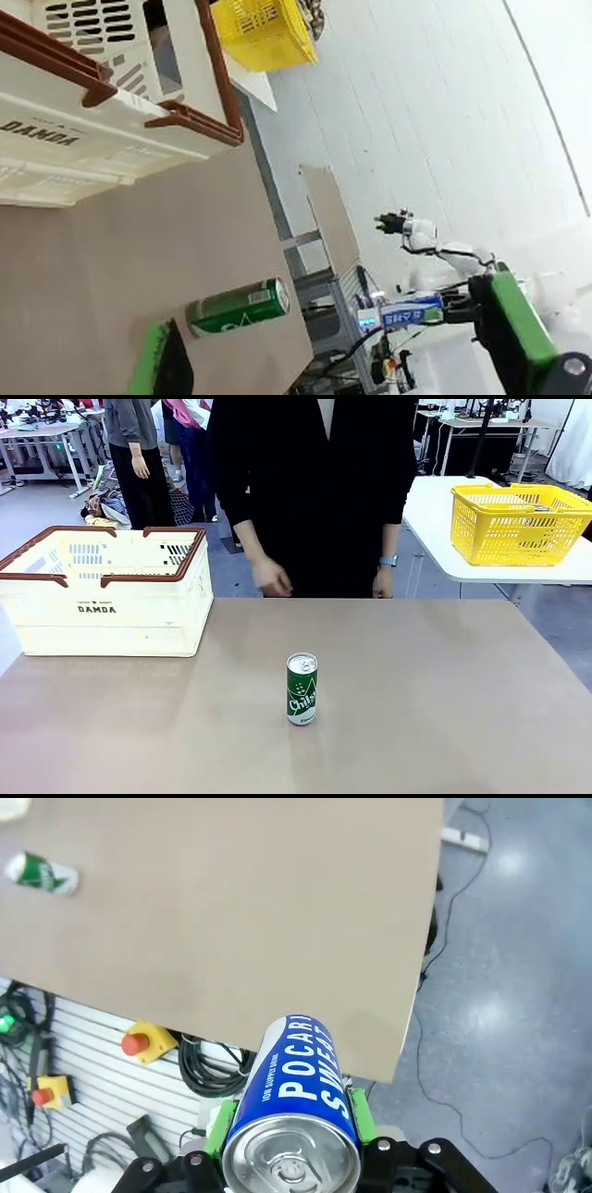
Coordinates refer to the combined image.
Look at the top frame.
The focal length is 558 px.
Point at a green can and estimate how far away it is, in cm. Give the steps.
Pixel: (239, 306)
Endpoints: (232, 289), (243, 328)
Apparent span = sqrt((243 - 232)^2 + (328 - 289)^2) = 41 px
Real span ≈ 5.3 cm
Depth = focal length * real span / apparent span = 558 * 5.3 / 41 = 72.1 cm
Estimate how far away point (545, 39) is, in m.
4.557
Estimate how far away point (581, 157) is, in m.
4.331
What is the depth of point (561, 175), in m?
4.375
